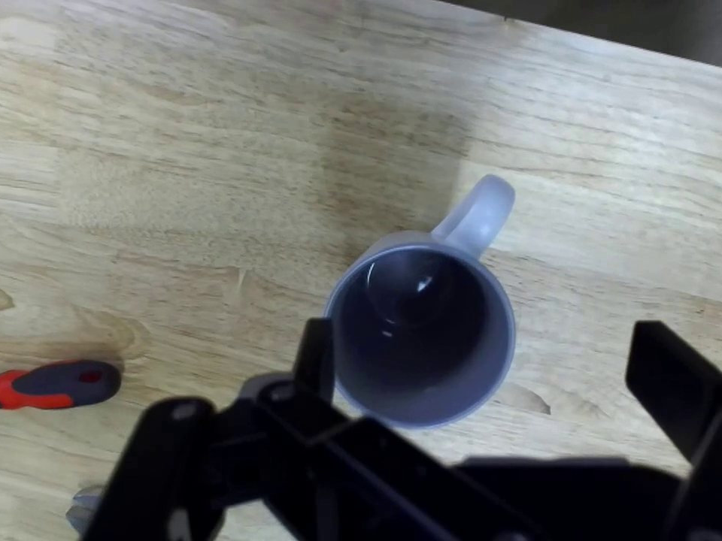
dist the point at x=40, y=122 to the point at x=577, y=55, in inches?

About 13 inches

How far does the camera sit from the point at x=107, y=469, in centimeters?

About 40 centimeters

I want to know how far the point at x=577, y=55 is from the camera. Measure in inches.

About 13 inches

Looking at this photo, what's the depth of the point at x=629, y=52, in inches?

About 13 inches

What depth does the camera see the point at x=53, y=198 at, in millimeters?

About 368 millimeters

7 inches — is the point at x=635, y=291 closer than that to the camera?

Nope

